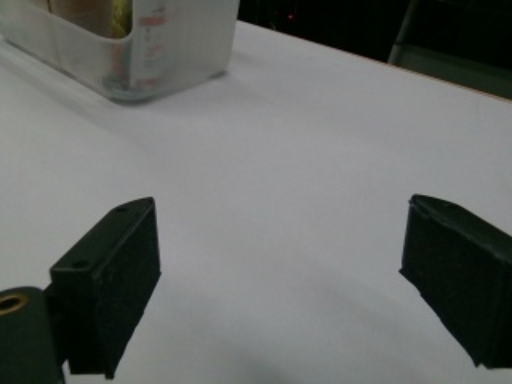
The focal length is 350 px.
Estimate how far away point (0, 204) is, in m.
0.182
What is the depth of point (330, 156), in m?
0.251
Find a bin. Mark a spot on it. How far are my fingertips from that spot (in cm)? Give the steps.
Where the fingertips would meet: at (279, 212), depth ≈ 11.2 cm
Bin: at (130, 48), depth ≈ 23.9 cm
Forward = object depth - fingertip depth = 23.9 - 11.2 = 12.7 cm
Right of the fingertips ≈ -9.3 cm
Down from the fingertips ≈ -10.6 cm
Straight-line distance = sqrt(forward^2 + right^2 + down^2) = sqrt(12.7^2 + (-9.3)^2 + (-10.6)^2) = 19.0 cm
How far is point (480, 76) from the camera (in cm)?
145.3
